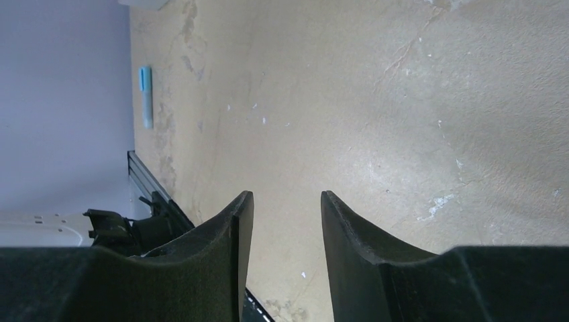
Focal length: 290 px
Q1. Between the spot at (446, 282) and the spot at (104, 157), which is nearer the lens?
A1. the spot at (446, 282)

Q2. How far is the spot at (366, 180) from me, looking through this camera?
A2. 225 millimetres

Q3. Estimate the camera's range to the spot at (351, 286).
A3. 76 millimetres

Q4. Would the spot at (141, 127) be more than 300 millimetres from the camera in this shot? Write 1 for yes and 0 for no.
A4. 1

